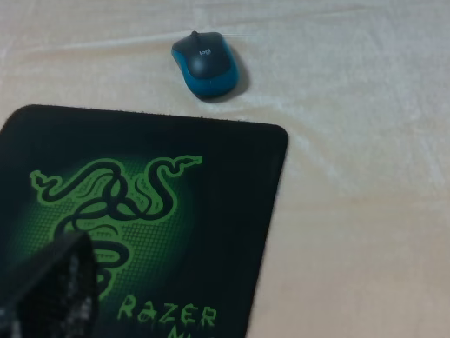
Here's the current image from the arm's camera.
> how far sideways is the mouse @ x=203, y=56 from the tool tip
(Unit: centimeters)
7.4 cm left
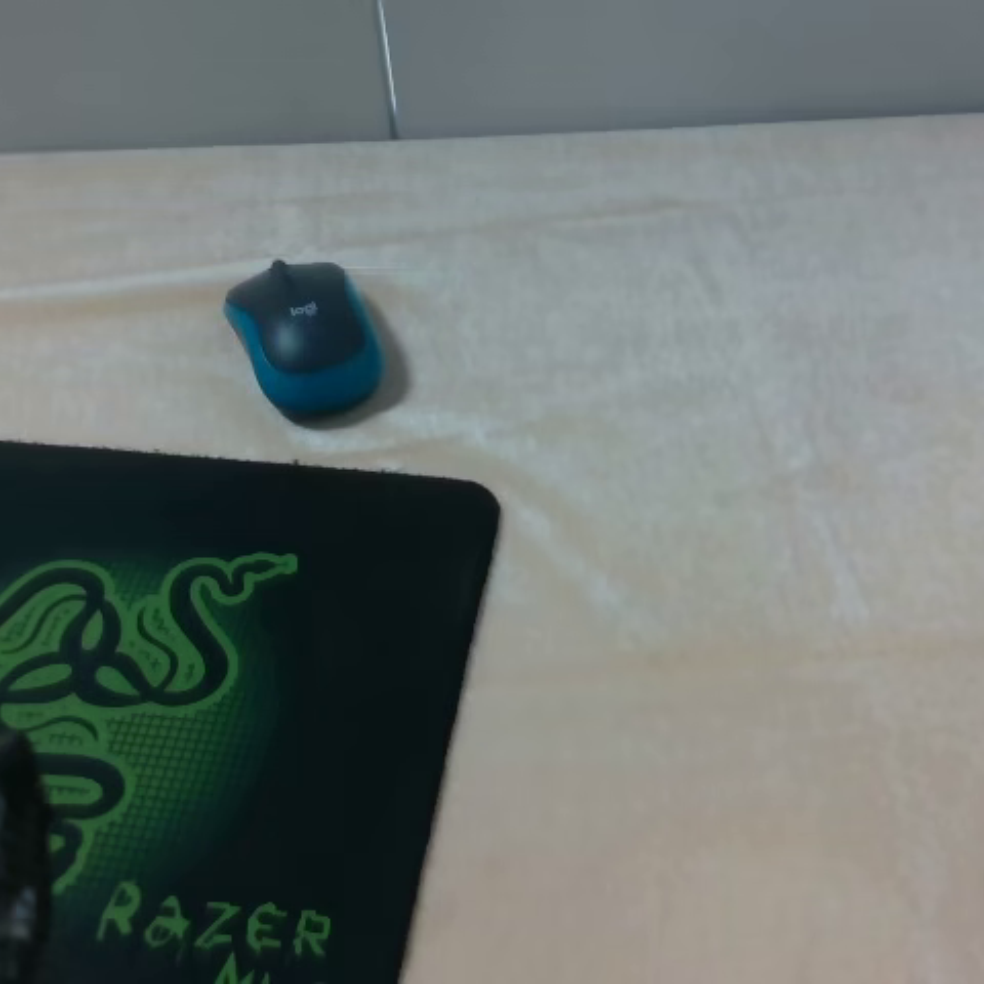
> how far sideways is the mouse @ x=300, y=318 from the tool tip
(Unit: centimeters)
7.4 cm left
